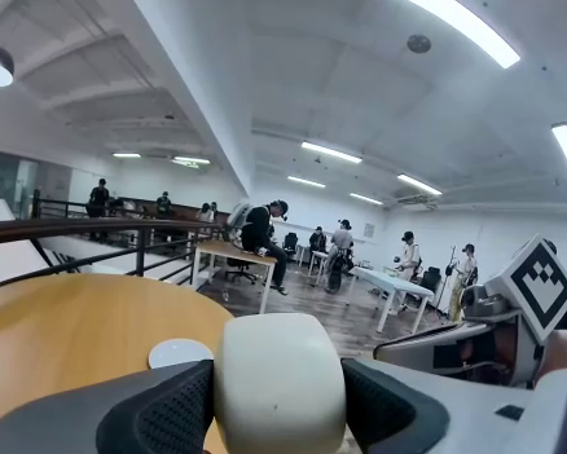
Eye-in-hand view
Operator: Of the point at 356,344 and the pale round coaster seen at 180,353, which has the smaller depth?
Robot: the pale round coaster seen at 180,353
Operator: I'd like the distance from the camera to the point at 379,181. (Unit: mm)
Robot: about 5906 millimetres
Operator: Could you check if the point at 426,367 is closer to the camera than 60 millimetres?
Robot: no
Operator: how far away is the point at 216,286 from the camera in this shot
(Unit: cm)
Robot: about 299.3 centimetres
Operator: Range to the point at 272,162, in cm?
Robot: about 630.2 centimetres
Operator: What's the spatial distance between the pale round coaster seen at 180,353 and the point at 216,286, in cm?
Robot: about 283.2 centimetres
